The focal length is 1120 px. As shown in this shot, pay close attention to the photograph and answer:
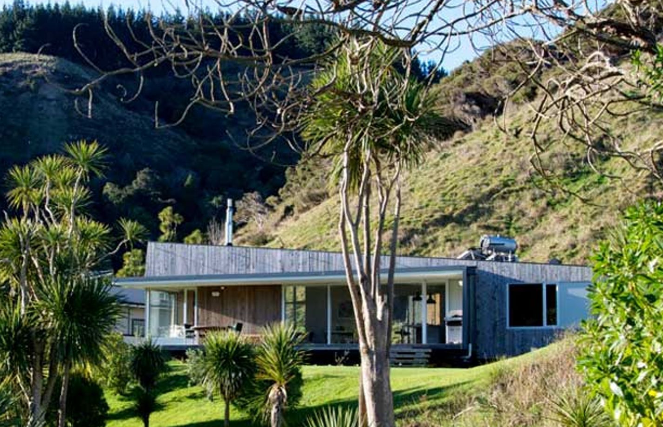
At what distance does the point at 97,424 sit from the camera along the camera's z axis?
27458mm

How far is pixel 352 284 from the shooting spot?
1673 cm

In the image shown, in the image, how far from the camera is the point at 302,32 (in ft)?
26.0

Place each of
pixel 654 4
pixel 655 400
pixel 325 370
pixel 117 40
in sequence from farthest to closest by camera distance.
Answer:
pixel 325 370, pixel 654 4, pixel 117 40, pixel 655 400

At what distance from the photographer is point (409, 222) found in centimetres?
5025

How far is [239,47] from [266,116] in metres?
1.26

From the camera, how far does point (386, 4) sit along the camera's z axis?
7.07 meters

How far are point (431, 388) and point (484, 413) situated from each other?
18.1 feet

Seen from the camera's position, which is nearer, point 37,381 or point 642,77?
point 642,77

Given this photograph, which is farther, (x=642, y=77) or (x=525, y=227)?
(x=525, y=227)

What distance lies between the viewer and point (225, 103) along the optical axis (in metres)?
7.10

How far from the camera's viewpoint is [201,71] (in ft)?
175

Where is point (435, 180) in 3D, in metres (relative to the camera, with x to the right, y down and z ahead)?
(4.99, -1.57, 55.05)

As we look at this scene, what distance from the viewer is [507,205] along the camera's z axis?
5053 cm

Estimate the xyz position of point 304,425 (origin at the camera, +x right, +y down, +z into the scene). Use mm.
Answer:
(-586, 4510, 23672)

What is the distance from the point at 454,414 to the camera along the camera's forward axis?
19.5 m

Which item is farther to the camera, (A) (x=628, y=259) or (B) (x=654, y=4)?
(B) (x=654, y=4)

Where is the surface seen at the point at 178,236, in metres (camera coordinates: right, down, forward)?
(-9.57, 1.43, 69.43)

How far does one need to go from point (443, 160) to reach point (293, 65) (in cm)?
4977

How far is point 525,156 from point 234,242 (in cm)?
1757

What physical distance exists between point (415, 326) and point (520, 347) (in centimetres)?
336

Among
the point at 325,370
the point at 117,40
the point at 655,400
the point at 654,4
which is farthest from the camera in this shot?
the point at 325,370

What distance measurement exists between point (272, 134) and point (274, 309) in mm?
31717
